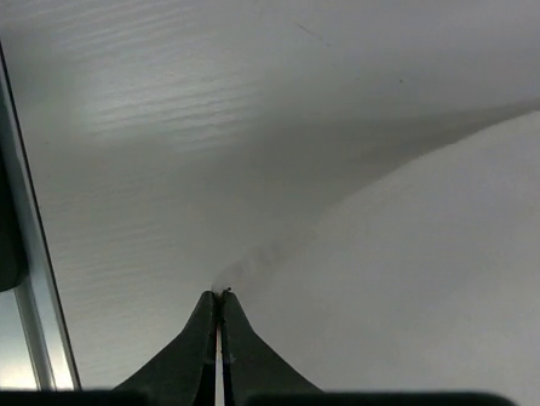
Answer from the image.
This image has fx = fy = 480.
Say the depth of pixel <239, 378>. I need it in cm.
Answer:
About 7.9 centimeters
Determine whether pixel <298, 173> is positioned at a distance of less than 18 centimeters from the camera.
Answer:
No
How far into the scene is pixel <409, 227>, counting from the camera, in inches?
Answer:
About 10.0 inches
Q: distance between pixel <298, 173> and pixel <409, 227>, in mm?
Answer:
About 65 millimeters
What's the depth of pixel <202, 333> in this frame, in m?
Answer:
About 0.102 meters
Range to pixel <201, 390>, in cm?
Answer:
About 7.3 centimeters
